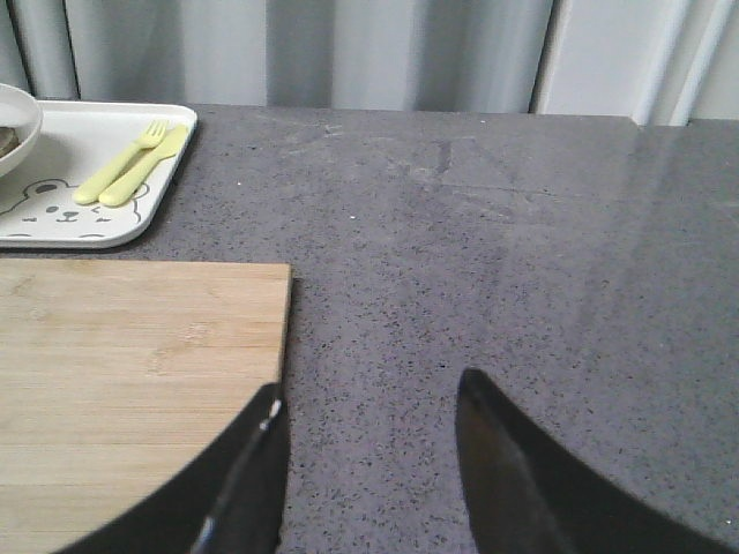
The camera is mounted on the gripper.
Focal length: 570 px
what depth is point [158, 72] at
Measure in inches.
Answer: 27 inches from the camera.
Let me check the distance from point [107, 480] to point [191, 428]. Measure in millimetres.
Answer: Straight line: 43 millimetres.
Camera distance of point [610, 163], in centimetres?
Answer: It's about 60 centimetres away.
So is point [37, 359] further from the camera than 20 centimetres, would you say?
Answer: Yes.
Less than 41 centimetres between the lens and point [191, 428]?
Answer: Yes.
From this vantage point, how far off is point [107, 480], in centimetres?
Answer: Maybe 27 centimetres.
